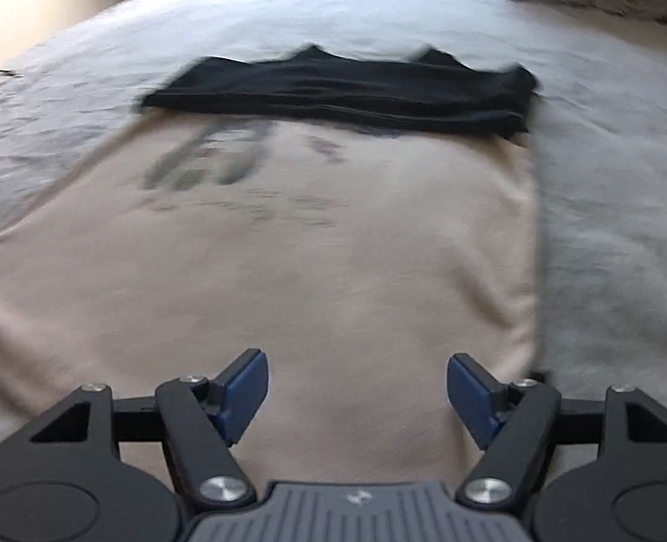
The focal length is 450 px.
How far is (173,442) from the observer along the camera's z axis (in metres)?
0.07

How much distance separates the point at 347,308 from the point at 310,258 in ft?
0.13

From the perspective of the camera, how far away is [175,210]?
275mm

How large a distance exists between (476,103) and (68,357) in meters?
0.33

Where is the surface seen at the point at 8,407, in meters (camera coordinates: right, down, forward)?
(-0.161, 0.069, 0.172)

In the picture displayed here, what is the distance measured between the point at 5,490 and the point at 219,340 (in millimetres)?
144

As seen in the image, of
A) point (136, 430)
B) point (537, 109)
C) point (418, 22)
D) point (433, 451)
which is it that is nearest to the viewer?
point (136, 430)

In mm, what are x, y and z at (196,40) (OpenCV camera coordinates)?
(-243, -395, 684)

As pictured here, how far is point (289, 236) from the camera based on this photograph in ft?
0.79

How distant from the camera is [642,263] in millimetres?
198

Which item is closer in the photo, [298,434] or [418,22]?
[298,434]

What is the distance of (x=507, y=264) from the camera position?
204 mm

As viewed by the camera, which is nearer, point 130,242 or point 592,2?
point 130,242

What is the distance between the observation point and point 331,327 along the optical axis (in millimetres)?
192

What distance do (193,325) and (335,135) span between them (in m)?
0.19

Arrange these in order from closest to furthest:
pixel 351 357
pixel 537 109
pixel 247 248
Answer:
pixel 351 357, pixel 247 248, pixel 537 109

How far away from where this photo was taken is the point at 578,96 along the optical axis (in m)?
0.37

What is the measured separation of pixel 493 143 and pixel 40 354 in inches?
12.18

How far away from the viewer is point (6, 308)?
21.9 cm

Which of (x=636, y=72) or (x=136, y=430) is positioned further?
(x=636, y=72)

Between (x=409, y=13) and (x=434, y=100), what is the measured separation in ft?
1.52

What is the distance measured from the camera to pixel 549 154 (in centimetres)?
29.0

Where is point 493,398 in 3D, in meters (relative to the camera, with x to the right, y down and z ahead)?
(0.035, 0.028, 0.092)
